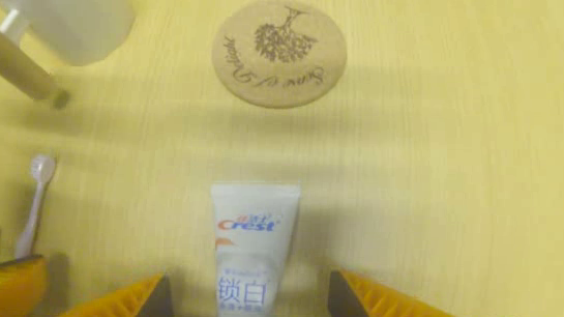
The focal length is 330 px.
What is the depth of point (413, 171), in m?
0.18
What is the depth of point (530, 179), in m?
0.16
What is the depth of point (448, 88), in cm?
19.4
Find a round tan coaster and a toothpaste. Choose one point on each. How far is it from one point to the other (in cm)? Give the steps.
Round tan coaster: at (277, 50), depth ≈ 21.3 cm
Toothpaste: at (255, 205), depth ≈ 17.3 cm
Gap across the image ≈ 10.7 cm
Depth gap = 21.3 − 17.3 = 4.0 cm
Total distance = √(gap across the image² + depth gap²) = √(10.7² + 4.0²) = 11.4 cm
